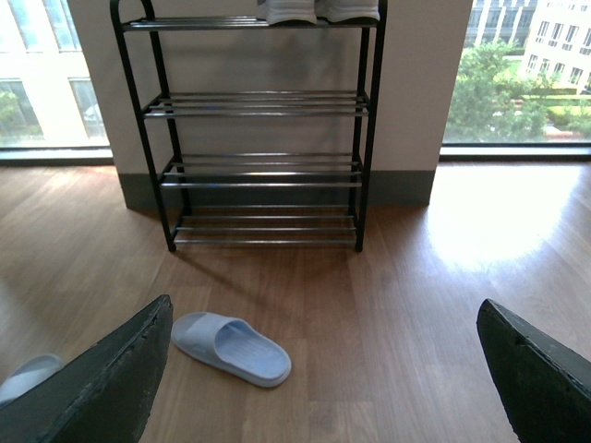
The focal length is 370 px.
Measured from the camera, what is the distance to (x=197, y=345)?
68.0 centimetres

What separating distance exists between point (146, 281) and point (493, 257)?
863 mm

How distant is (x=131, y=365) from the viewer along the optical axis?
7.6cm

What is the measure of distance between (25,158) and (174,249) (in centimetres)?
88.5

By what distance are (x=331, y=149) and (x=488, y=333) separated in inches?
39.75

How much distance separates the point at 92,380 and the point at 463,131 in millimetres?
1603

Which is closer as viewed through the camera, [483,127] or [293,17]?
[293,17]

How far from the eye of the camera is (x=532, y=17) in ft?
4.078

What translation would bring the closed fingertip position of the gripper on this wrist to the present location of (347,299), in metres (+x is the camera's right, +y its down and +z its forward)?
(0.106, 0.139, 0.712)

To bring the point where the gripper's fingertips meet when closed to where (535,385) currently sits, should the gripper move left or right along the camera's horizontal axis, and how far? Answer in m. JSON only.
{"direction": "right", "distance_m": 0.043}

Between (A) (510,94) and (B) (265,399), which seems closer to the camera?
(B) (265,399)

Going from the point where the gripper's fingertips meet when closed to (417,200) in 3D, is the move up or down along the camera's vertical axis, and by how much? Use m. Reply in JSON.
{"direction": "up", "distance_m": 0.104}

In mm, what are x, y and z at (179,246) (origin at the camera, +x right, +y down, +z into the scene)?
(-306, 55, 968)

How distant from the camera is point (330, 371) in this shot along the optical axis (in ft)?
2.185

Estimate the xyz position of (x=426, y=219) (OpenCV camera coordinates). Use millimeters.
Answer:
(388, -21, 1094)

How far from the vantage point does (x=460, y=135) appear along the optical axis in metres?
1.459

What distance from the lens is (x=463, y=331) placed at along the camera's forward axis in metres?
0.736

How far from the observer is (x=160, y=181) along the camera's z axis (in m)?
0.982

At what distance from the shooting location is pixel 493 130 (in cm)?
144.3

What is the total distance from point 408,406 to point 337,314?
22.7cm

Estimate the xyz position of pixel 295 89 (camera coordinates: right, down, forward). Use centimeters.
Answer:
(0.0, -35.6, 95.2)

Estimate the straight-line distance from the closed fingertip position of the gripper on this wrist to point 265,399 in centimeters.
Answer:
59.3

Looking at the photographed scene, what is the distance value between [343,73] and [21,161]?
1.256 meters

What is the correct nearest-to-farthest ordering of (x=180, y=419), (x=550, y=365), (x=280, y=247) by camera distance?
(x=550, y=365) < (x=180, y=419) < (x=280, y=247)

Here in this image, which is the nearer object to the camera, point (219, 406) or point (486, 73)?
point (219, 406)

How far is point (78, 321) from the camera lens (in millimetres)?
759

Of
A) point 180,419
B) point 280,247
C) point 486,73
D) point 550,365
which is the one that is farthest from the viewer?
point 486,73
